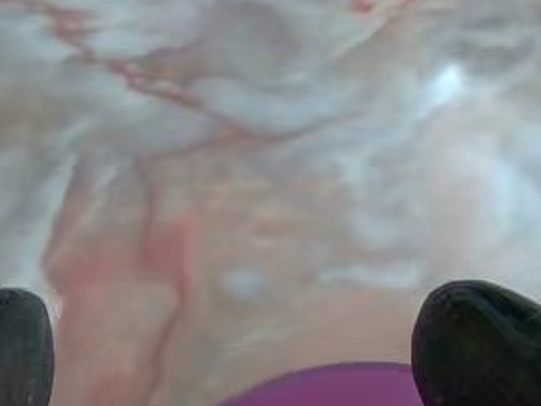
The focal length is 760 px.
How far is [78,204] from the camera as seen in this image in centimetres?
26.3

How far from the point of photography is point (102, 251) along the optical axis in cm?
24.7

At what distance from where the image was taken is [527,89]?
288 mm

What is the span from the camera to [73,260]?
0.802ft

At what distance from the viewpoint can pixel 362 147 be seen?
27.3cm

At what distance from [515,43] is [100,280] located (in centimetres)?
18.4

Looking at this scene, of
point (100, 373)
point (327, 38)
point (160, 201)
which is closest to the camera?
point (100, 373)

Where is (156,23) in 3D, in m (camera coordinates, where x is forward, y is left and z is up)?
(0.341, 0.052, 0.080)

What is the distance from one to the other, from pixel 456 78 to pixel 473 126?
0.092 feet

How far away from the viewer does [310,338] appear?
217mm

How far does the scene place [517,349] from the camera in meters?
0.081

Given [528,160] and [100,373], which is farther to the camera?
[528,160]

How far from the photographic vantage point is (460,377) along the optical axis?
0.095 m

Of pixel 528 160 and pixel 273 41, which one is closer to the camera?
pixel 528 160

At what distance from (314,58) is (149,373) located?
0.154 m

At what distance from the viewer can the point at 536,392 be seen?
7.6cm

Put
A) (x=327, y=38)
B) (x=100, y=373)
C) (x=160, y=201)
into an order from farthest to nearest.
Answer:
1. (x=327, y=38)
2. (x=160, y=201)
3. (x=100, y=373)

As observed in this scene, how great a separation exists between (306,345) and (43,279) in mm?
89

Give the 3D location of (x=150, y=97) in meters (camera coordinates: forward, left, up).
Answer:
(0.304, 0.048, 0.042)

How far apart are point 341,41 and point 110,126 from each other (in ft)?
0.330

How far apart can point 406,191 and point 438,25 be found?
96mm

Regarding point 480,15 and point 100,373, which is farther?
point 480,15

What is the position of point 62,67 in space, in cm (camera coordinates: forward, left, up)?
(32.4, 9.0, 5.8)
